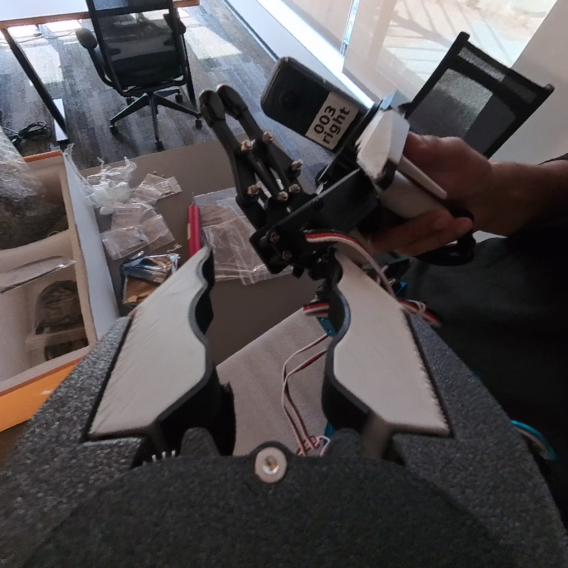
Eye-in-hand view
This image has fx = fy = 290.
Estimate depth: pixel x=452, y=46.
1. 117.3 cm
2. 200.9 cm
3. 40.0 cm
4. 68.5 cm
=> 1
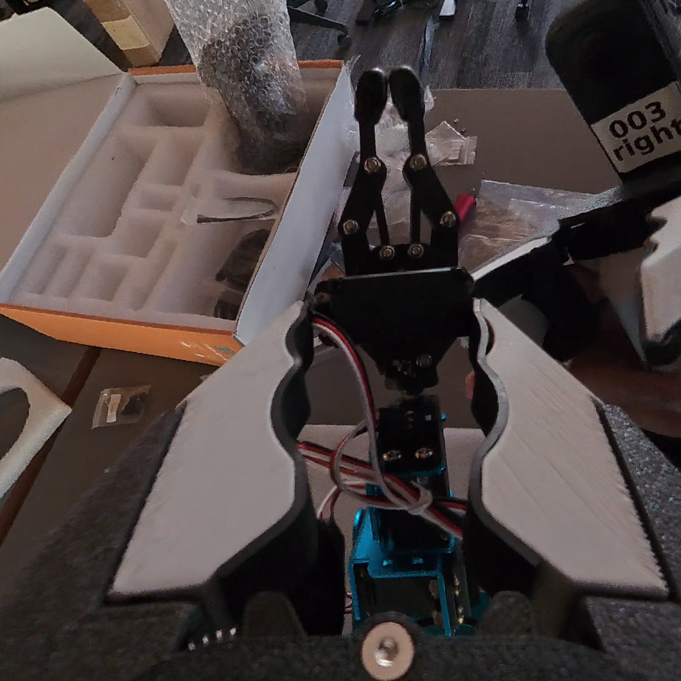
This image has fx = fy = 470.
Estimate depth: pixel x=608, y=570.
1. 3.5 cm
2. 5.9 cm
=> 2
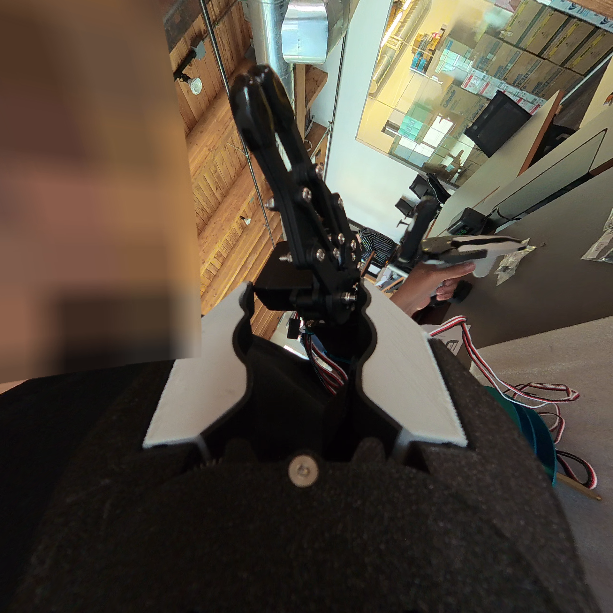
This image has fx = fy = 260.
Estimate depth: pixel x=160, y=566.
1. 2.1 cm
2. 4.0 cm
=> 2
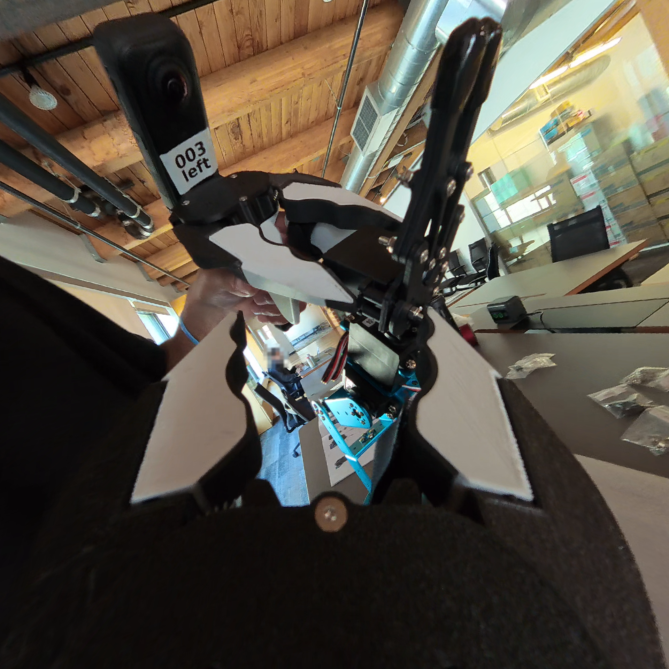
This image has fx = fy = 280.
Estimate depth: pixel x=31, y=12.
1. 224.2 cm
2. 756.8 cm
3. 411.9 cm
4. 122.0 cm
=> 4
